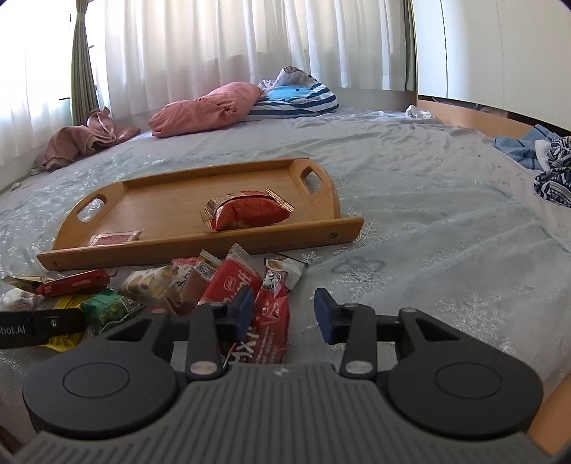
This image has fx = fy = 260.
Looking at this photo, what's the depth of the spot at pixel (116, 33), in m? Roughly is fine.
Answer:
1.19
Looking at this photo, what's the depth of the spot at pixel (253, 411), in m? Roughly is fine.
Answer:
0.04
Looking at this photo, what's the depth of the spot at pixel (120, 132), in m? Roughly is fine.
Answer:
1.32
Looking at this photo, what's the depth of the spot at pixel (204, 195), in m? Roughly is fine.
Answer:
0.37
